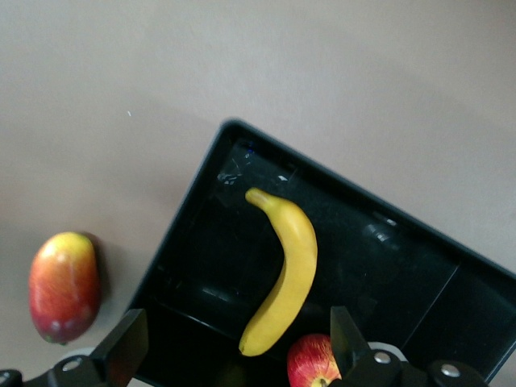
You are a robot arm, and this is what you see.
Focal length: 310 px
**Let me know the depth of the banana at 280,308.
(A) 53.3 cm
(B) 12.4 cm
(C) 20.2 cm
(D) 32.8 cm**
(D) 32.8 cm

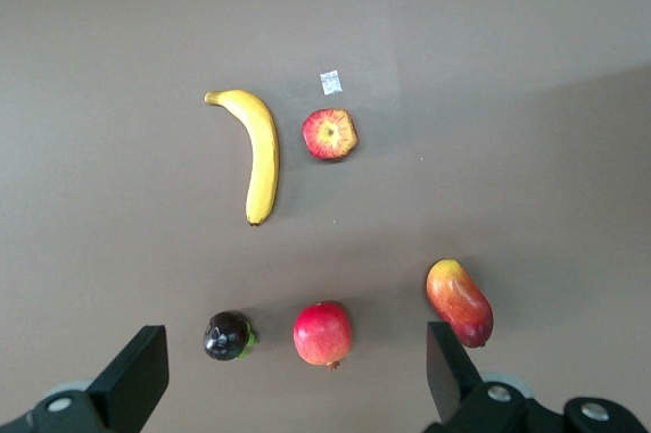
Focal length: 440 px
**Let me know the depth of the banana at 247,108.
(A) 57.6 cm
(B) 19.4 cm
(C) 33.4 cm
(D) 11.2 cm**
(A) 57.6 cm

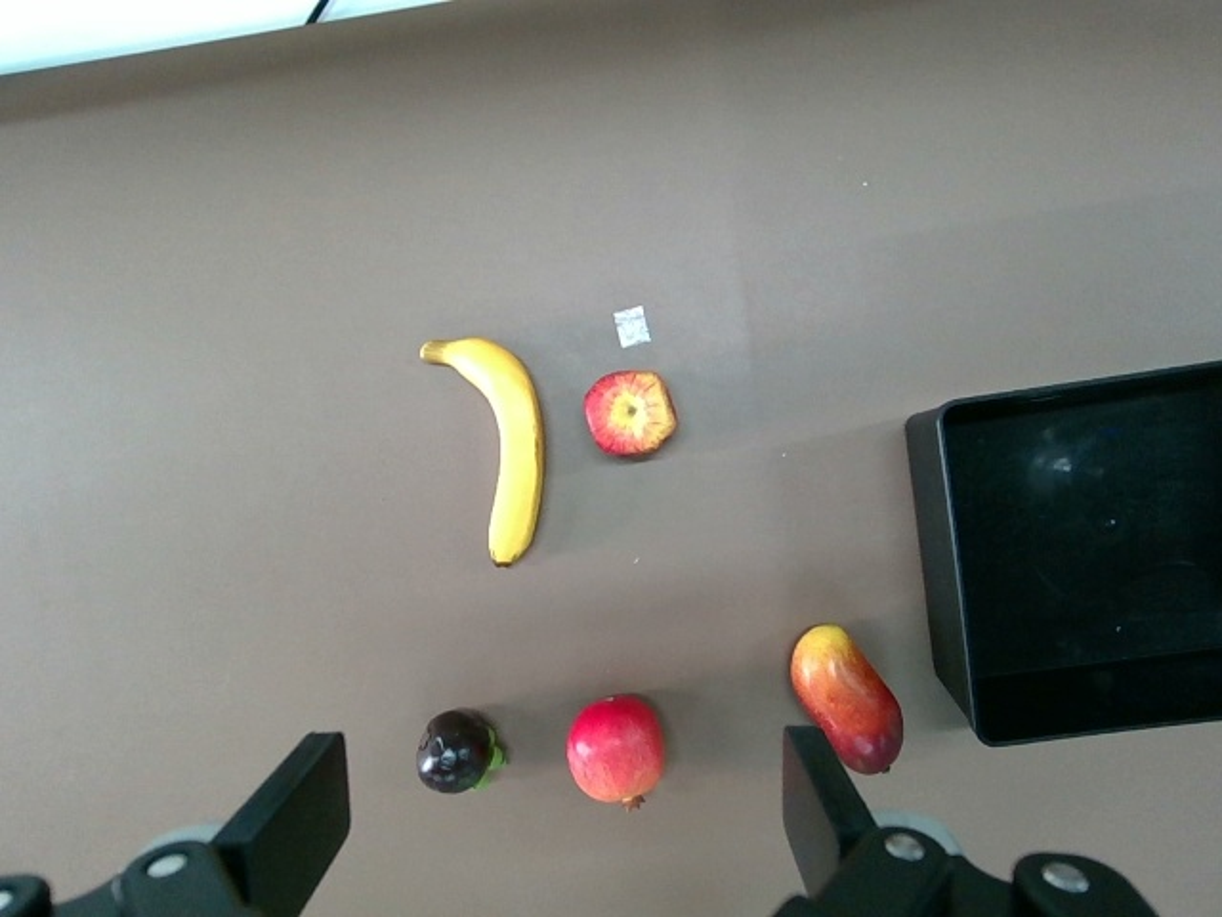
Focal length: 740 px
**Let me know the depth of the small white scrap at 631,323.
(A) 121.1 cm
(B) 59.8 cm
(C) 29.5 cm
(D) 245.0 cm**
(B) 59.8 cm

